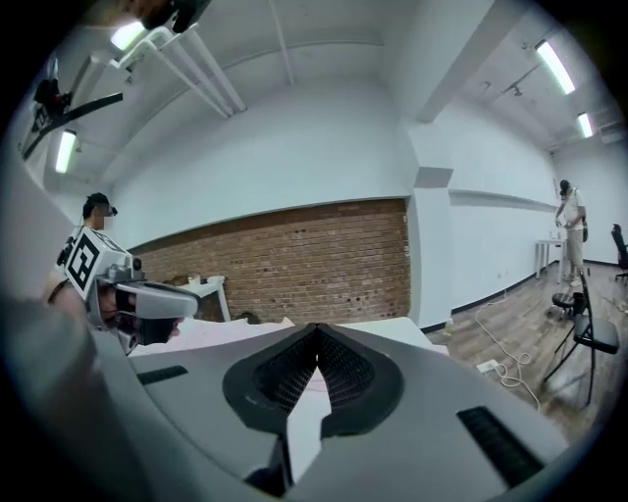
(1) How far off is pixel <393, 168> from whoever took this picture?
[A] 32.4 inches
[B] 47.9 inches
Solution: [B]
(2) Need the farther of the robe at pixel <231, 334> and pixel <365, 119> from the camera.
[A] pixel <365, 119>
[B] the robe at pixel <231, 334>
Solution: [A]
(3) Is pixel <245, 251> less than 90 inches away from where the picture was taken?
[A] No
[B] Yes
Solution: [B]
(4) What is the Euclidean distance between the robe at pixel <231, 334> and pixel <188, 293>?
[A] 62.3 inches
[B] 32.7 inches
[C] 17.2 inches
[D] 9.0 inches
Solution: [C]
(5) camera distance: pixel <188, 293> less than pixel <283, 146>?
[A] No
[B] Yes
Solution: [B]
